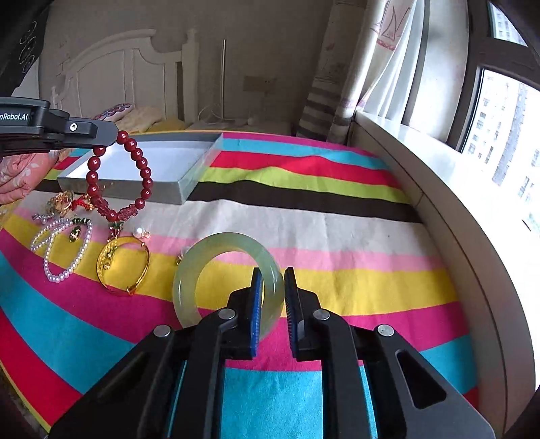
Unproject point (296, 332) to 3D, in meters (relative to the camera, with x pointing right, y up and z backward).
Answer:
(0.010, -0.042, -0.072)

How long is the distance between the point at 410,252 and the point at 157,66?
1350mm

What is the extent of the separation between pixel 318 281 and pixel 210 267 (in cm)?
9.3

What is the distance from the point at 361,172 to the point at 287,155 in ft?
0.443

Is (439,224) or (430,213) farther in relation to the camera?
(430,213)

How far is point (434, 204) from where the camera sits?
0.225m

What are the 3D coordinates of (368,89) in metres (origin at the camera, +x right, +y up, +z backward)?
(0.282, 0.385, -0.463)

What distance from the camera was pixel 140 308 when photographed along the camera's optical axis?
0.431 ft

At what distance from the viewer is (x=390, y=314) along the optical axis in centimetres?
14.5

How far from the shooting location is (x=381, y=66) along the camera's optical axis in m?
0.389

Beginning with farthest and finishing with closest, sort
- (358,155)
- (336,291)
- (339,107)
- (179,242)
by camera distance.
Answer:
(339,107), (358,155), (179,242), (336,291)

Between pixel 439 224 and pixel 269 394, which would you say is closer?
pixel 269 394

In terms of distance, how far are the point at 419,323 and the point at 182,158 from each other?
0.386 m

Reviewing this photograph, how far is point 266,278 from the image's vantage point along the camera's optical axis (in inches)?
4.84

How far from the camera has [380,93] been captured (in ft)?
1.547

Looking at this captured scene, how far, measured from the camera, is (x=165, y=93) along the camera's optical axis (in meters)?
0.903

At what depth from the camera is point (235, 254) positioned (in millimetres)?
183

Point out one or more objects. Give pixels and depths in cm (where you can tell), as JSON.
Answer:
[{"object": "single pearl earring", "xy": [140, 233], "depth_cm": 17.9}, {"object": "pale green translucent stone bangle", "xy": [189, 270]}, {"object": "dark-framed window", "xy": [500, 111]}, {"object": "open gold bangle", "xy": [122, 267]}]
